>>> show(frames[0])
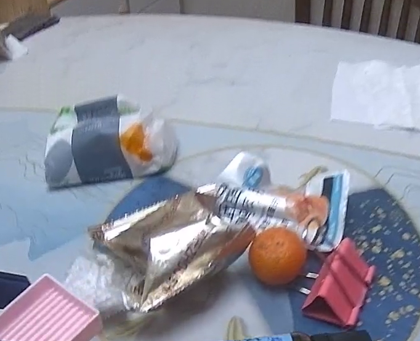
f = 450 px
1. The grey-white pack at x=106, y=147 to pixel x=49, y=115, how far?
approx. 171 millimeters
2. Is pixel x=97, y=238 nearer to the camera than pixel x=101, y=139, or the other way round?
pixel x=97, y=238
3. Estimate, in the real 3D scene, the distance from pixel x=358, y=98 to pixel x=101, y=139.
approx. 272 millimeters
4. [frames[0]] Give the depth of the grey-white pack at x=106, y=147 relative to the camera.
approx. 381 millimeters
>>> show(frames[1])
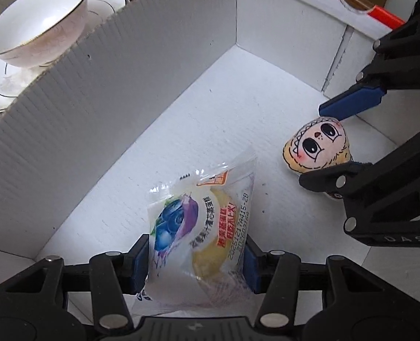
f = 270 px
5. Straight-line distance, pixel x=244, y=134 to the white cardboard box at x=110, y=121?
approx. 104 millimeters
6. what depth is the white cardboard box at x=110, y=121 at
approx. 180 millimeters
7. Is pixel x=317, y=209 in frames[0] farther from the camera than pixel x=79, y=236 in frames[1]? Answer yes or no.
yes
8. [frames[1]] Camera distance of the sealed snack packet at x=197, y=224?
approx. 127 millimeters
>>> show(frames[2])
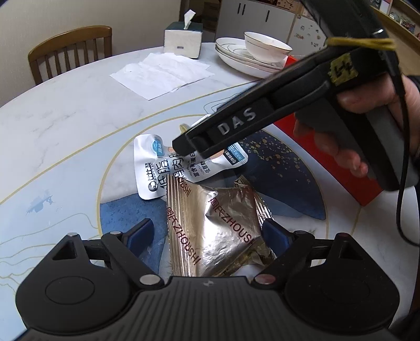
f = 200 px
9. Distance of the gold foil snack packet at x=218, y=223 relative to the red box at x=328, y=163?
approx. 202 millimeters
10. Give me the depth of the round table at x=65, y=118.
approx. 229 millimeters
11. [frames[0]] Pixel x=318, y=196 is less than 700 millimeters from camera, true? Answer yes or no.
yes
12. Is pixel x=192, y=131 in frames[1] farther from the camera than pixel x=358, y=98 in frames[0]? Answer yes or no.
no
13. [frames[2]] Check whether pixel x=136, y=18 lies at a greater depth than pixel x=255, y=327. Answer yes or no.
yes
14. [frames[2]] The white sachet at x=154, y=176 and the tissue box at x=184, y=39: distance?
approx. 360 millimeters
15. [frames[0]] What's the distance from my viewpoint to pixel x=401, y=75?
approx. 511 millimeters
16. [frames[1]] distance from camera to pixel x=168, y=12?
approx. 161 millimeters
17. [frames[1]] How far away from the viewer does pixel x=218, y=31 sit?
approx. 220 millimeters
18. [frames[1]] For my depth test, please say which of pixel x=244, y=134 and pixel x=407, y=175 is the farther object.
pixel x=244, y=134
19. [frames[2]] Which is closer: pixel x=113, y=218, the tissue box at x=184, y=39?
pixel x=113, y=218
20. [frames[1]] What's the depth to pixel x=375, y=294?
approx. 64 millimeters
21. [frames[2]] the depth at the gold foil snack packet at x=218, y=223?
approx. 120 millimeters
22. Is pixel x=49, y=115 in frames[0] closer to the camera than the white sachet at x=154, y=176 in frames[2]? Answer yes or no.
no
